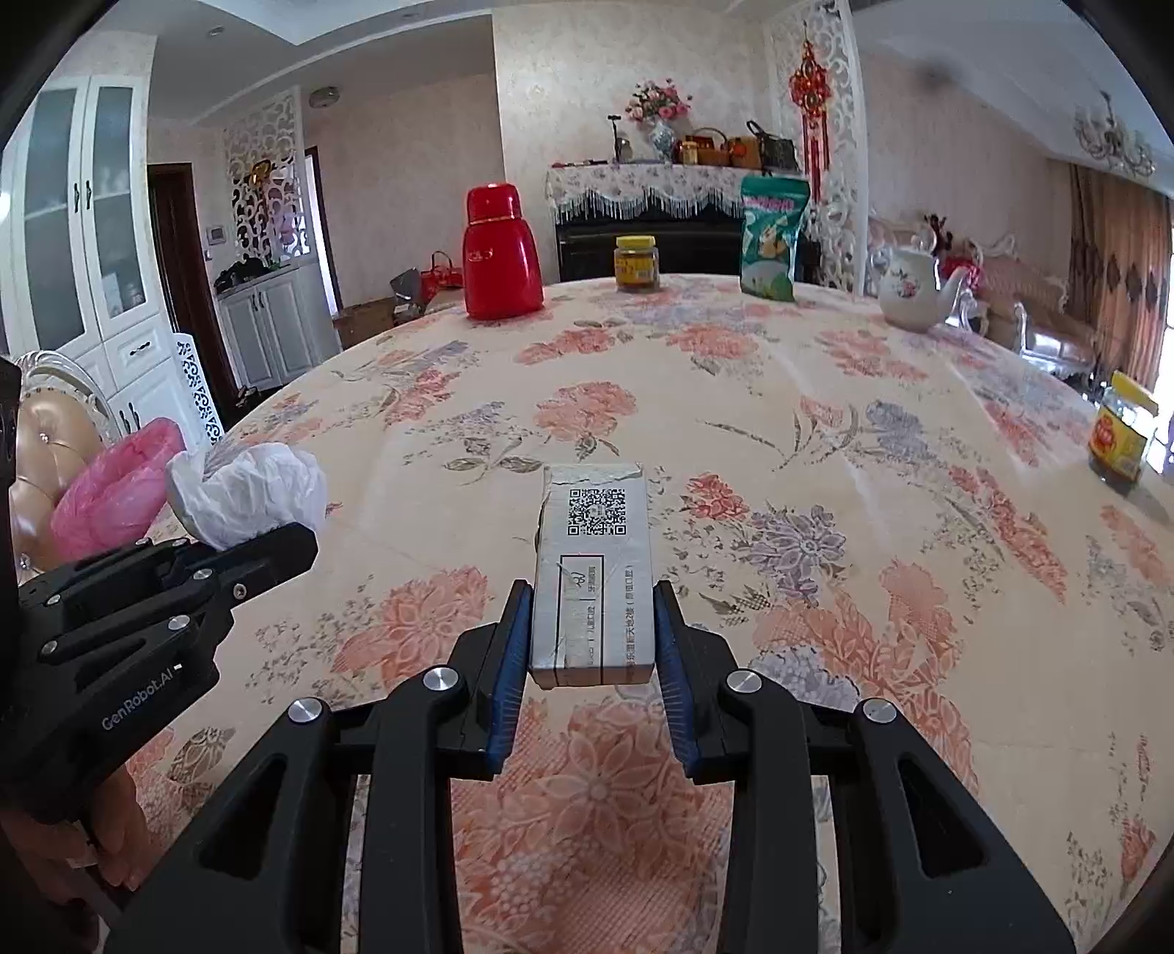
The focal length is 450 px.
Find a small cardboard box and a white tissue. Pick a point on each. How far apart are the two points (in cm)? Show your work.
Small cardboard box: at (593, 634), depth ≈ 10.7 cm
White tissue: at (271, 485), depth ≈ 12.3 cm
Difference in the image plane ≈ 11.2 cm
Depth difference = 12.3 - 10.7 = 1.6 cm
Distance = √(difference in the image plane² + depth difference²) = √(11.2² + 1.6²) = 11.3 cm
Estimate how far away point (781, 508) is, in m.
0.257
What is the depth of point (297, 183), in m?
2.225
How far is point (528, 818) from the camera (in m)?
0.124
